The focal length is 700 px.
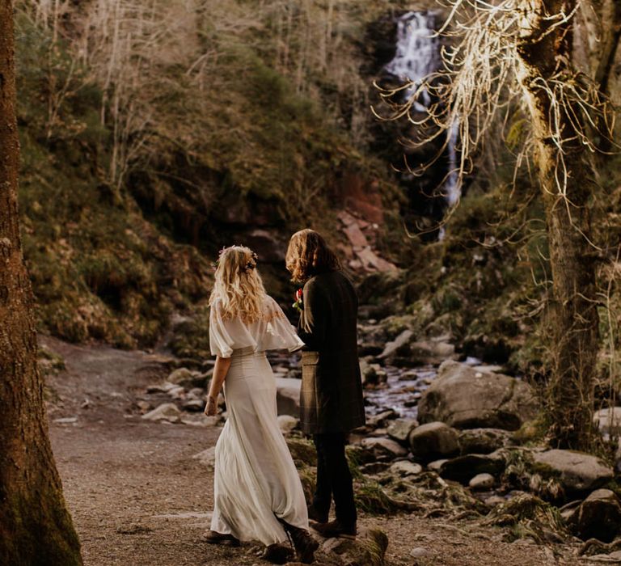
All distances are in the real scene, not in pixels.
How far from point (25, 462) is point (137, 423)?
807cm

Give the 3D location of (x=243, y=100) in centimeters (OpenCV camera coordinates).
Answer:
(-301, -822, 3153)

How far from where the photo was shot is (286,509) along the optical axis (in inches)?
163

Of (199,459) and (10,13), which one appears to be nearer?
(10,13)

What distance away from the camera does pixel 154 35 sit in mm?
22953

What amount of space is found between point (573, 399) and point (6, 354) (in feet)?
21.4

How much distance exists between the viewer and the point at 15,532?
10.4 ft

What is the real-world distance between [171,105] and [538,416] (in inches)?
854

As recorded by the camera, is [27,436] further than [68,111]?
No

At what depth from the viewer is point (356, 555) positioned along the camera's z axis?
14.2 feet

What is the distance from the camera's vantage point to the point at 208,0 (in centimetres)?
2778

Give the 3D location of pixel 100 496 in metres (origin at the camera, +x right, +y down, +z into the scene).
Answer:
(-1.83, 1.87, 6.10)

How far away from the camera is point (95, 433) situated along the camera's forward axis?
10062mm

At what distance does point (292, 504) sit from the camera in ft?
13.6

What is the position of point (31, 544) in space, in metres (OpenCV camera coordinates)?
(-1.28, 1.20, 3.21)

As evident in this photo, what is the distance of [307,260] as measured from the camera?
14.7 ft

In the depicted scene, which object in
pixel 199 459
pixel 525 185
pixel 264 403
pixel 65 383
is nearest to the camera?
pixel 264 403

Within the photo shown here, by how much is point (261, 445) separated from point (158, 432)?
21.4 ft

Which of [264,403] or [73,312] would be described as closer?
[264,403]

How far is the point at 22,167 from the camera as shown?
58.2ft

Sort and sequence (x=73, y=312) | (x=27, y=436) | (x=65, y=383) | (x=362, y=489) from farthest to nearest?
1. (x=73, y=312)
2. (x=65, y=383)
3. (x=362, y=489)
4. (x=27, y=436)

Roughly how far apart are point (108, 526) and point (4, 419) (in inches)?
74.7

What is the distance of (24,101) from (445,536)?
17.0 meters
